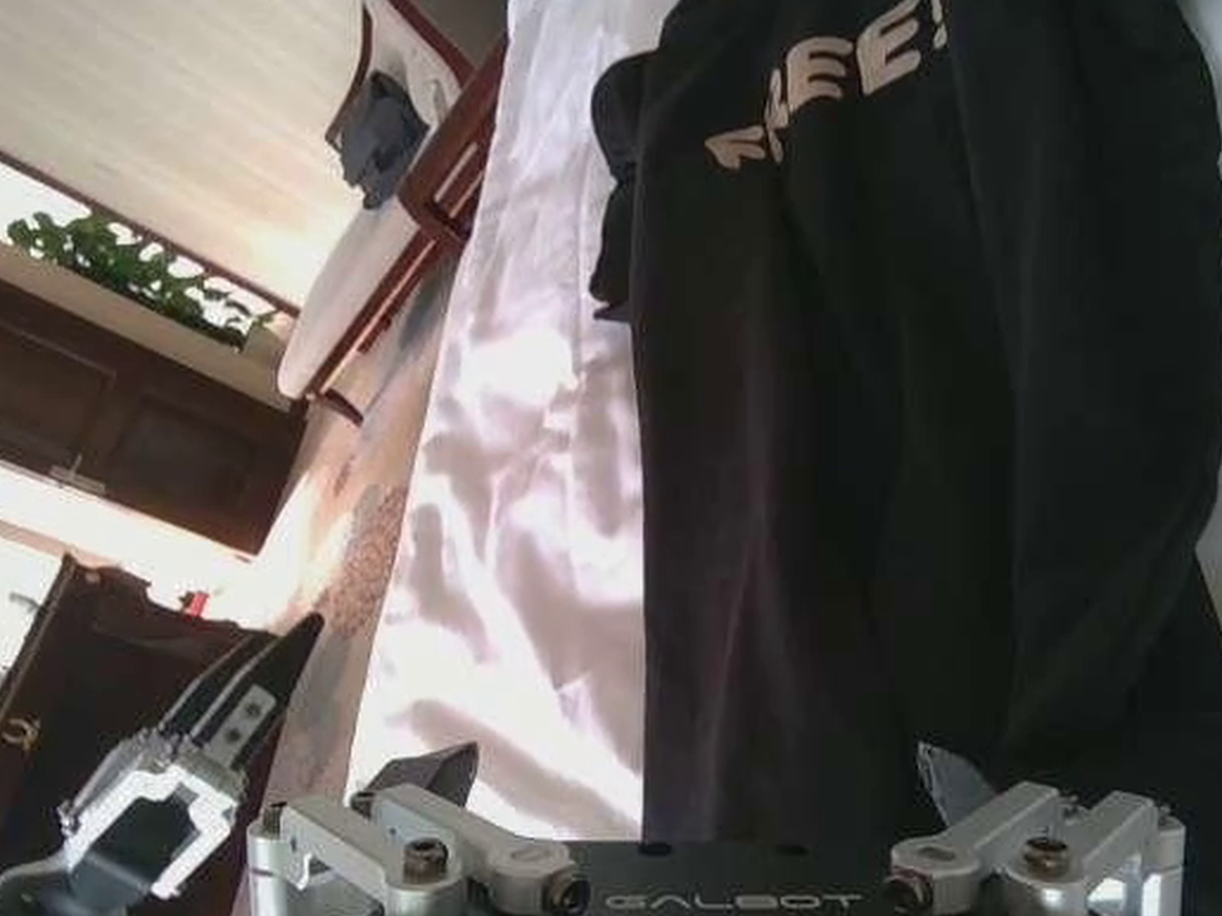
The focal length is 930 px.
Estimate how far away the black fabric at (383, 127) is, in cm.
341.9
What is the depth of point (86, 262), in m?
4.778
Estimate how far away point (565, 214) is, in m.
0.694
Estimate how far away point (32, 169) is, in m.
3.958
